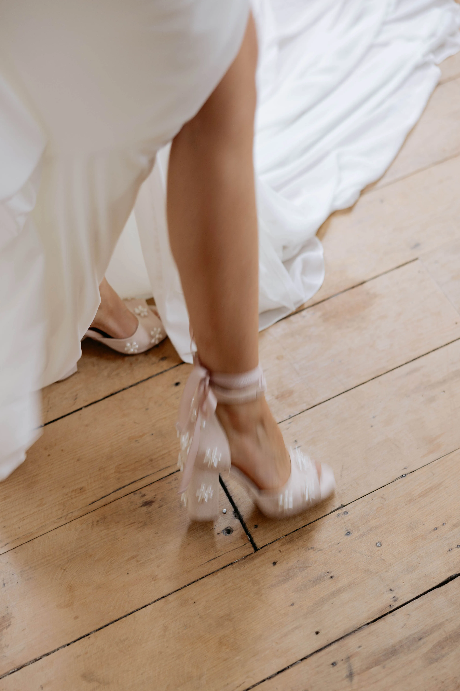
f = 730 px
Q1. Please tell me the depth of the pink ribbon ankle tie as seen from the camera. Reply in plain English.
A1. The camera sees the pink ribbon ankle tie at a depth of 74.3 cm.

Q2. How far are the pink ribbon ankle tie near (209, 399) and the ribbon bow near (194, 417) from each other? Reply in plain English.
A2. distance from the pink ribbon ankle tie near (209, 399) to the ribbon bow near (194, 417) is roughly 3.6 cm

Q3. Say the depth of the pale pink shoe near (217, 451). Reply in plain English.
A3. Looking through the camera, the pale pink shoe near (217, 451) is about 78.1 cm away.

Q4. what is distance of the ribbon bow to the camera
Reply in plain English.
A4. From the lens, the ribbon bow is about 76.8 cm away.

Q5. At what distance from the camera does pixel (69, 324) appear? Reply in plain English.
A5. The depth of pixel (69, 324) is 78.4 cm.

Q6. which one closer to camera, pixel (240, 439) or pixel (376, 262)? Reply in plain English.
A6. Comparing pixel (240, 439) and pixel (376, 262), the smaller distance from the camera belongs to pixel (240, 439).

